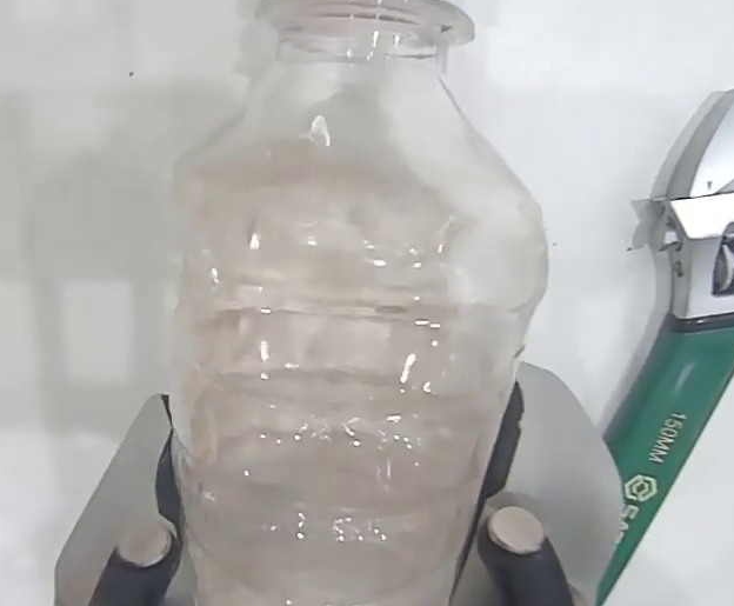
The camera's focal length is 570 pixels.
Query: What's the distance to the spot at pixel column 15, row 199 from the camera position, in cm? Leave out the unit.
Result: 13.5
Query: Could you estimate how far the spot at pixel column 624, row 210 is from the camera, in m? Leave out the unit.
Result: 0.130
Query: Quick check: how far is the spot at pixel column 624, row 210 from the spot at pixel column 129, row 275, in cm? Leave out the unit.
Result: 11.5
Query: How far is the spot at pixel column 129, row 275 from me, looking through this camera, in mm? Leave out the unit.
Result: 138
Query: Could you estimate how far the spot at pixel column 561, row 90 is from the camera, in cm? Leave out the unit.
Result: 12.5
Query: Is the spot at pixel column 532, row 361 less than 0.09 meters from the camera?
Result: no
